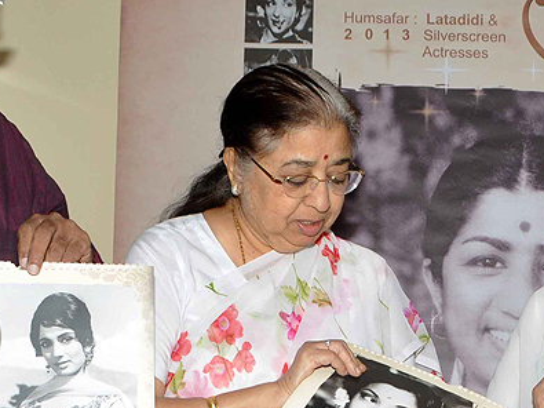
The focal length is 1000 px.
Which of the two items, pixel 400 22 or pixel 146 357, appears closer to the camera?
pixel 146 357

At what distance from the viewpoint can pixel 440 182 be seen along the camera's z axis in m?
3.94

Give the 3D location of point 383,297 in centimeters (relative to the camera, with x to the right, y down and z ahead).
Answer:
(26, 22, 234)

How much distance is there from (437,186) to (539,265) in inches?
19.8

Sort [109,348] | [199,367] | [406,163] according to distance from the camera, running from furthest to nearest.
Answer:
[406,163], [199,367], [109,348]

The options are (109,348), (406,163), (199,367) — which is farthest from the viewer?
(406,163)

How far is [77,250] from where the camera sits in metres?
1.93

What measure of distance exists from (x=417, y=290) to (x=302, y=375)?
203cm

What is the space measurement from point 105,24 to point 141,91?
12.2 inches

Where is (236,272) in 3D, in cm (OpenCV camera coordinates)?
(-8, 15, 222)

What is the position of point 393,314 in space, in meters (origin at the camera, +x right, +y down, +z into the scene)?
(0.28, 0.26, 2.33)

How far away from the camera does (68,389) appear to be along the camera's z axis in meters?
1.74

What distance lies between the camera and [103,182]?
3.98 meters

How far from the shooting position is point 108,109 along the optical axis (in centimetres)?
399

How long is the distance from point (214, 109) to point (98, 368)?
2.32 meters

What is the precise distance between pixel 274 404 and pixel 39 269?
1.81ft

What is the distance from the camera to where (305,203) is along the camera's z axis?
216 centimetres

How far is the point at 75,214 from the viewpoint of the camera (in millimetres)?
3992

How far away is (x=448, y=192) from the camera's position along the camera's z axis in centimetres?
394

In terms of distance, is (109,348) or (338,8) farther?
(338,8)

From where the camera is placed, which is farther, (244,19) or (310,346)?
(244,19)

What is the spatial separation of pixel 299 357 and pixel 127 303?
388 millimetres

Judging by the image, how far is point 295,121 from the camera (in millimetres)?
2154
